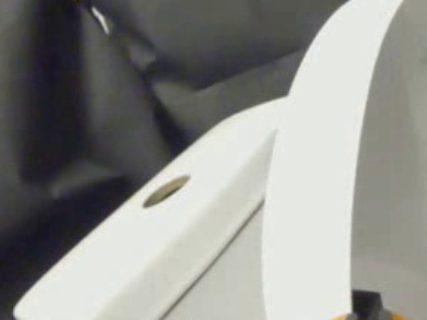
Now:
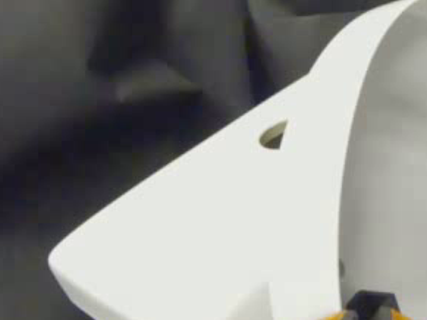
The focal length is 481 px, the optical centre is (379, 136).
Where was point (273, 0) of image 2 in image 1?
[174, 83]
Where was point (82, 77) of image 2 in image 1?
[20, 187]
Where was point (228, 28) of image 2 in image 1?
[140, 118]
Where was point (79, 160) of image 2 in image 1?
[42, 251]
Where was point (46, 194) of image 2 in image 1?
[23, 282]
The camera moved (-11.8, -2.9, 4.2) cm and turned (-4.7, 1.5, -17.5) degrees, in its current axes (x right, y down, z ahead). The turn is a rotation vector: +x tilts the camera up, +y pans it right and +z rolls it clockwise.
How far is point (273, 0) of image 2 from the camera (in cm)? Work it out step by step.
In image 1: (174, 83)
Lens distortion: too large to triangulate
Depth by eye: about 57.7 cm
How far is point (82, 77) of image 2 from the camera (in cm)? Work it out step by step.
In image 1: (20, 187)
Lens distortion: too large to triangulate
Depth by eye: about 31.6 cm
